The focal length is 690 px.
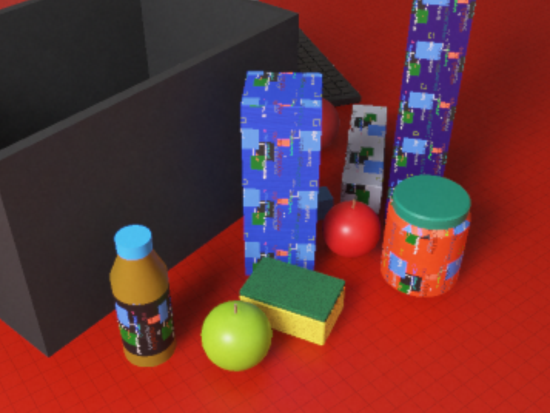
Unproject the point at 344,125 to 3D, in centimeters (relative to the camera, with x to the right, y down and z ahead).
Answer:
(10.0, -11.6, 99.3)

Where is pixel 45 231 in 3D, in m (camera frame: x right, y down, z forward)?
(-0.195, 0.022, 0.586)

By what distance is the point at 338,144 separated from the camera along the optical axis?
3.128 feet

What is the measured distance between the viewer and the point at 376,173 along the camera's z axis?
2.712 feet

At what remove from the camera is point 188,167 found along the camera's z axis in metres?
0.706

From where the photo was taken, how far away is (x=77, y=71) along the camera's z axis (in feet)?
2.820

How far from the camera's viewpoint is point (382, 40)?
4.018 feet

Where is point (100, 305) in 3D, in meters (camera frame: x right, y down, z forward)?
(-0.172, 0.098, 0.682)

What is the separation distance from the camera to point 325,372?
2.099 ft

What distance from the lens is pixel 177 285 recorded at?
730mm

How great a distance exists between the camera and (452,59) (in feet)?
2.201

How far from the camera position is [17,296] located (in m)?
0.624
